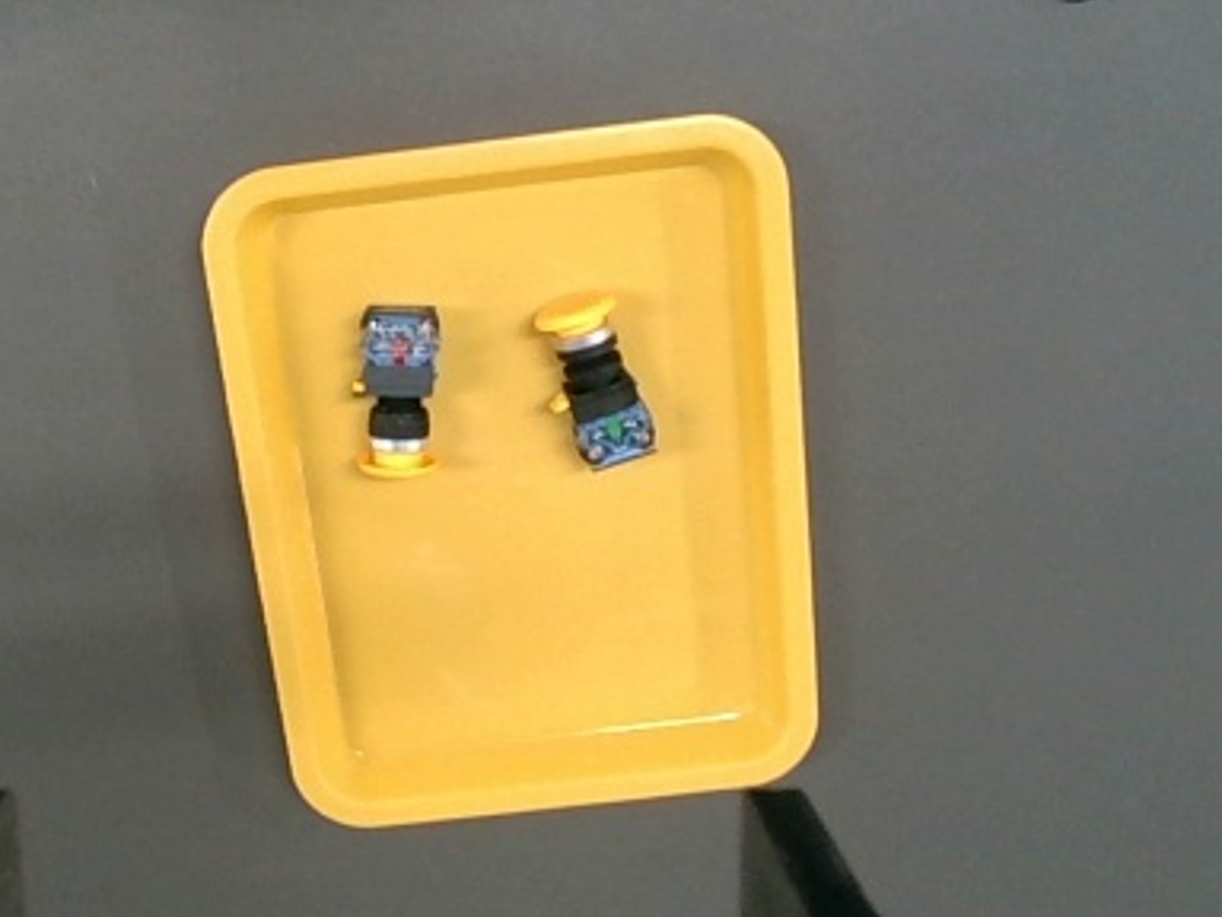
The yellow tray is approximately 0.26m in width.
